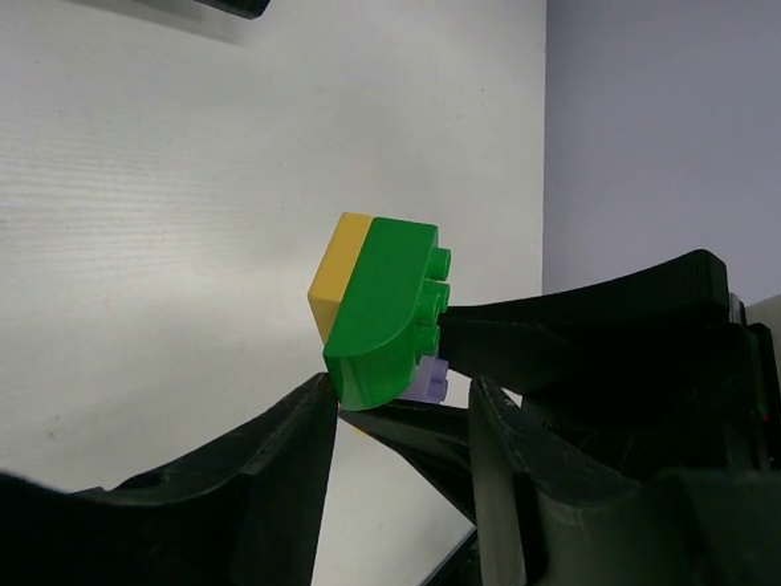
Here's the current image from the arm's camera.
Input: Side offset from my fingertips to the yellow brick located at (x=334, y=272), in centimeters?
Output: left: 1.7
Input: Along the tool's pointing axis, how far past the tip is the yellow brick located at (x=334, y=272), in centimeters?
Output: 1.7
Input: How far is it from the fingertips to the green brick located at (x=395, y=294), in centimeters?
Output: 2.9
